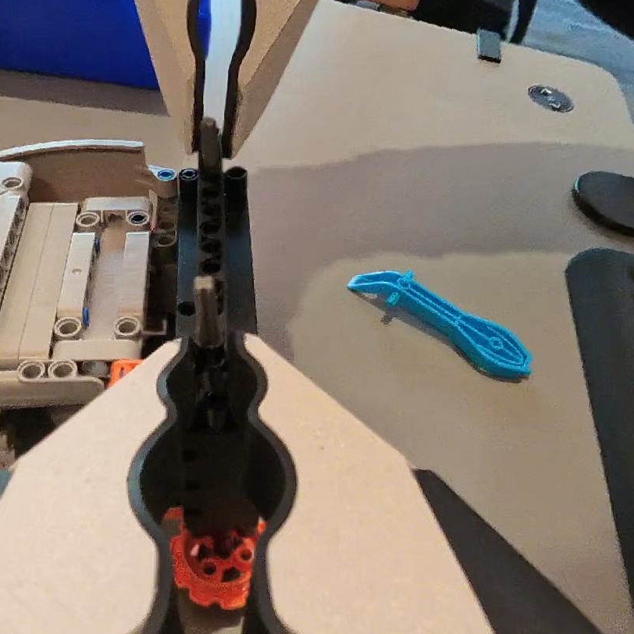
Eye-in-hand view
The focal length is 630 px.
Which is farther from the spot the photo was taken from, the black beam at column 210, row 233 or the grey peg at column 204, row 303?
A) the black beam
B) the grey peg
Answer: A) the black beam
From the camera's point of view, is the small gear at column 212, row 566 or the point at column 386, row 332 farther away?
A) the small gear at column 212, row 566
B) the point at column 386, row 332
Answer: B) the point at column 386, row 332
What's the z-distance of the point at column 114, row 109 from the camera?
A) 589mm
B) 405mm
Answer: B) 405mm
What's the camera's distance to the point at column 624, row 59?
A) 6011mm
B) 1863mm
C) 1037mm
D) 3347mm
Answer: D) 3347mm
